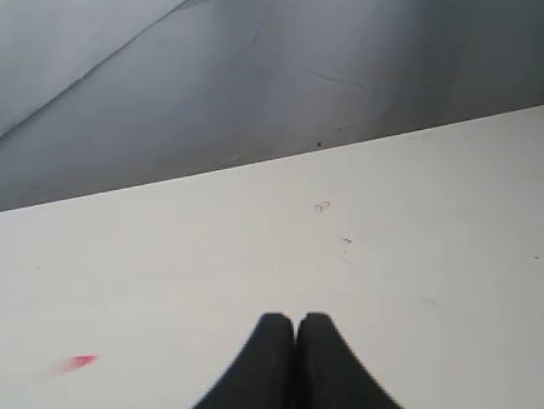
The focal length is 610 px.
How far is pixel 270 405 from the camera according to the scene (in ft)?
0.264

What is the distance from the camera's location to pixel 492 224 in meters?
0.506

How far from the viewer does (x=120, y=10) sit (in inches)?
34.12

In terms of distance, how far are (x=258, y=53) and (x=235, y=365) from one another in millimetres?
847

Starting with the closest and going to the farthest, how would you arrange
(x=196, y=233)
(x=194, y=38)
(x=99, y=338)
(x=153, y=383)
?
(x=153, y=383) < (x=99, y=338) < (x=196, y=233) < (x=194, y=38)

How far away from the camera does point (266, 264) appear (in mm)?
517

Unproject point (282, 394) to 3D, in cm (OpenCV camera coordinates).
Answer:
(0.1, 2.7, 8.6)

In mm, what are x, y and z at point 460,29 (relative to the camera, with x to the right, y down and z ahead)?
(273, -253, 897)

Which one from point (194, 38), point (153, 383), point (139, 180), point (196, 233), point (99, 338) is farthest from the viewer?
point (139, 180)

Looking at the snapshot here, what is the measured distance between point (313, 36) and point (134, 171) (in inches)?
13.63

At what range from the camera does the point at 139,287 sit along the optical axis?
526mm

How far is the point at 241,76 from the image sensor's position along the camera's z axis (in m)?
0.918

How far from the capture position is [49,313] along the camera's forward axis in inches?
20.31

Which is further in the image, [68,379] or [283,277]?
[283,277]

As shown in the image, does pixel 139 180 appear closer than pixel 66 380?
No

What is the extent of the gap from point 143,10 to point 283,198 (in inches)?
16.09

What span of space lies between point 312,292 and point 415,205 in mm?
146

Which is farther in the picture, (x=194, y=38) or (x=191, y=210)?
(x=194, y=38)

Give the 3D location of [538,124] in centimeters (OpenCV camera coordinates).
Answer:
(28.4, -8.5, 65.7)

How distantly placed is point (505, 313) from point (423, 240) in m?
0.108

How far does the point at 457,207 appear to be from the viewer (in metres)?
0.540

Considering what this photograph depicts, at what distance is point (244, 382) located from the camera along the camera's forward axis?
8.7 cm

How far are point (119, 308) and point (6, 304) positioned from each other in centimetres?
11.2
